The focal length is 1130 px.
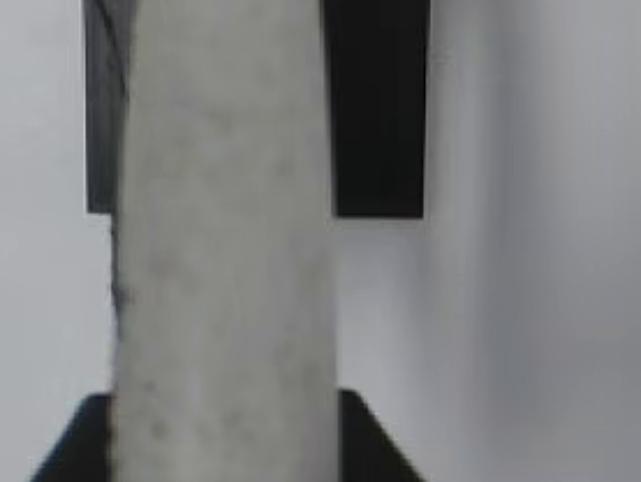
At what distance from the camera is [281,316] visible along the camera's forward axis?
9.1 centimetres

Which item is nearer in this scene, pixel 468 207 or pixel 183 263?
pixel 183 263

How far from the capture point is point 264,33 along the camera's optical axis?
0.09 metres

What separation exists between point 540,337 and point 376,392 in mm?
41

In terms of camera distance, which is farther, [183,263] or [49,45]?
[49,45]

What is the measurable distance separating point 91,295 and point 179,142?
18.8 centimetres

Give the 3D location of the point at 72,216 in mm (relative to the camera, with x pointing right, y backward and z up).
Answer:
(-59, -268, 6)

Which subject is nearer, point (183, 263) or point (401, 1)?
point (183, 263)

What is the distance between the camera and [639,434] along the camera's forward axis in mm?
276

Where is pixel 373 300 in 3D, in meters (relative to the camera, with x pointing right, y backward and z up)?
(0.013, -0.271, -0.014)

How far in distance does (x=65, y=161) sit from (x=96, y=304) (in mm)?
36

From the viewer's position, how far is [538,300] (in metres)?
0.27

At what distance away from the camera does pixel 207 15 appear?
9.2cm

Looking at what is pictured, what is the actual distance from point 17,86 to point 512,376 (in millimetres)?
136

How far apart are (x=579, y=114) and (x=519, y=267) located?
37mm

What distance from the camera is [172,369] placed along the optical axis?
89 millimetres

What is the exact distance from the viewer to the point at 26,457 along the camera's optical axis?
0.28 m

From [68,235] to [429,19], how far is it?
0.10m

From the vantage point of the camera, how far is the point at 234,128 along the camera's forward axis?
0.09 meters

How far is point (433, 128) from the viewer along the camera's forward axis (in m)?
0.26

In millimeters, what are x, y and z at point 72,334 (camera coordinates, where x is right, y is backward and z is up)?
(-60, -273, -23)
